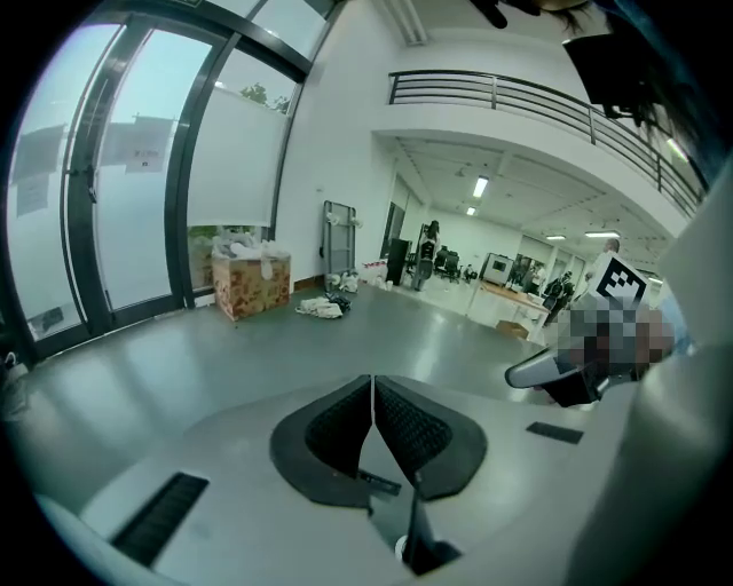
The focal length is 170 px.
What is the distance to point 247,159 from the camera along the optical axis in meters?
1.17

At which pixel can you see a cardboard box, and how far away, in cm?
[251, 285], 124.5 cm

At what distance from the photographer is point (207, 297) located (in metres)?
1.26

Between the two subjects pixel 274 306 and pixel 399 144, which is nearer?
pixel 274 306

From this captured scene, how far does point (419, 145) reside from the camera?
8.499 feet

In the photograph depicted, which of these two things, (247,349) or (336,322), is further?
(336,322)

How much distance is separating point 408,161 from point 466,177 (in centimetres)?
142.6

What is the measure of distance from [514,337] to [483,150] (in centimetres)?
291.2

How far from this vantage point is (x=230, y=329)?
1098mm

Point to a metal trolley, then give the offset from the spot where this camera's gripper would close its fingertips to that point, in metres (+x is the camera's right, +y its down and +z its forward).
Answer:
[339, 235], offset (-0.403, -0.825, 2.083)

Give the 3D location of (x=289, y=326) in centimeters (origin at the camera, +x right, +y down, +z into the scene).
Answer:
(-65.4, 27.0, 132.3)

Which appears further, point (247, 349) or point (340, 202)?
point (340, 202)

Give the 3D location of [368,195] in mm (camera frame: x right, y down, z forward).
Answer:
(-23, -1607, 2595)

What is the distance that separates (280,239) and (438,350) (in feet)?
6.38

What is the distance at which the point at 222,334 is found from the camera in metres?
1.02

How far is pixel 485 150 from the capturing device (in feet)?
6.63

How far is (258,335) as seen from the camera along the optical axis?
1.12 m

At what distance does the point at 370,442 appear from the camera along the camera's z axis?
62.4 cm

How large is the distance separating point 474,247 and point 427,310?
17.962 feet
